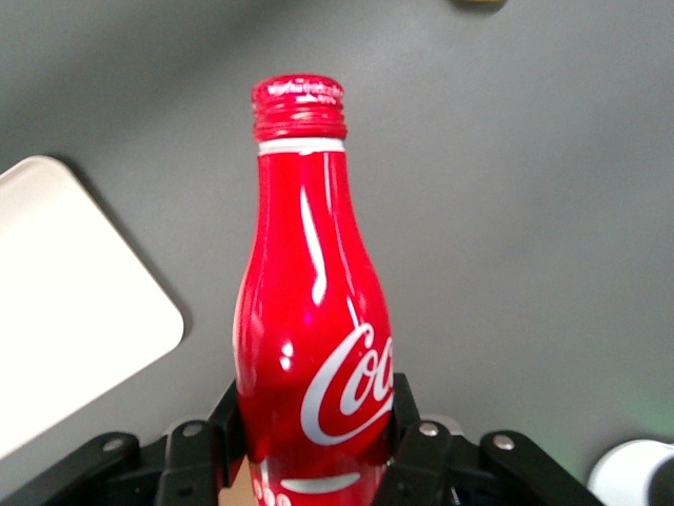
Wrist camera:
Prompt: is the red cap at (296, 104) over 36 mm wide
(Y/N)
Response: N

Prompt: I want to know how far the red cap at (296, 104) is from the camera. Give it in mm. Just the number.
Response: 107

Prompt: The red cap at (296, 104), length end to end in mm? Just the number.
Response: 25

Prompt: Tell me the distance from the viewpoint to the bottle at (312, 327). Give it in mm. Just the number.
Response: 107

